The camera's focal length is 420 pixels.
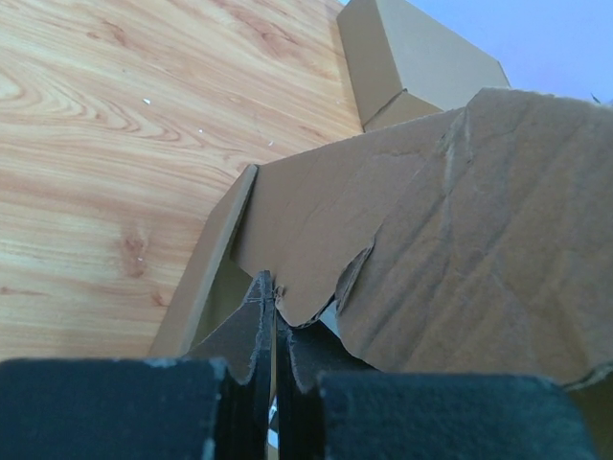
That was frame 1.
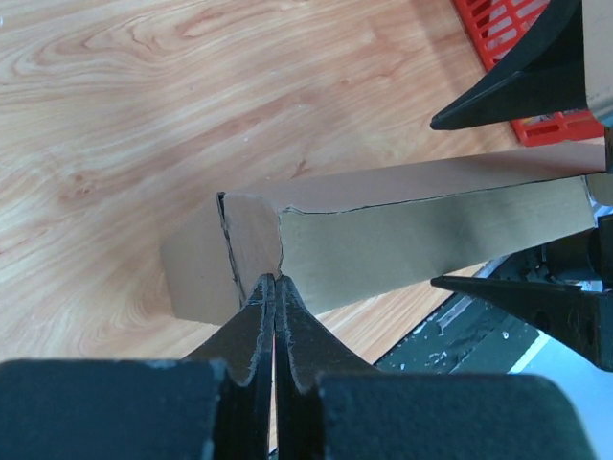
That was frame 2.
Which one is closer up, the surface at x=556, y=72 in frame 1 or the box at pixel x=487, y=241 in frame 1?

the box at pixel x=487, y=241 in frame 1

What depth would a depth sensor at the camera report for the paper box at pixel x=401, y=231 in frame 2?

202 millimetres

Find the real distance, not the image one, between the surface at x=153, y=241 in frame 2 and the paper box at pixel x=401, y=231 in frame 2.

213 millimetres

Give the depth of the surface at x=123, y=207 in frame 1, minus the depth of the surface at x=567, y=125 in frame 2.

-248 millimetres

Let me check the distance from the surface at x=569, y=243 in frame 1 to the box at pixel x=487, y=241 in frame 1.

14 millimetres

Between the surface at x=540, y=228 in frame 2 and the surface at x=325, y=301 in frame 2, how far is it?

157 millimetres

